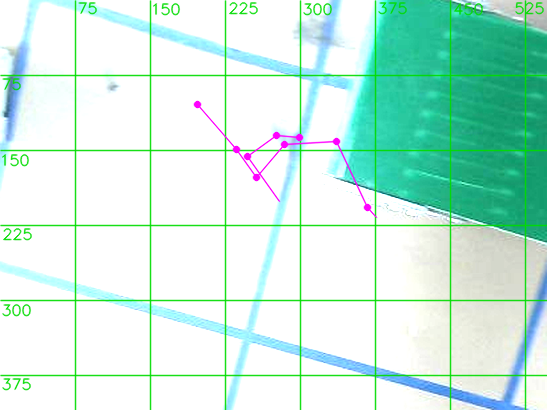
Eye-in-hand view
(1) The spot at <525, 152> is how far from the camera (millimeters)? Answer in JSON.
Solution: {"answer_mm": 438}
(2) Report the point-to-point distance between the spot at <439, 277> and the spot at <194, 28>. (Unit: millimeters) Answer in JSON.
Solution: {"answer_mm": 300}
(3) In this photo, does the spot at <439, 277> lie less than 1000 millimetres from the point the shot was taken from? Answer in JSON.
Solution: {"answer": true}
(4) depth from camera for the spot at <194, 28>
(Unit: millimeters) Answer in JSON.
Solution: {"answer_mm": 526}
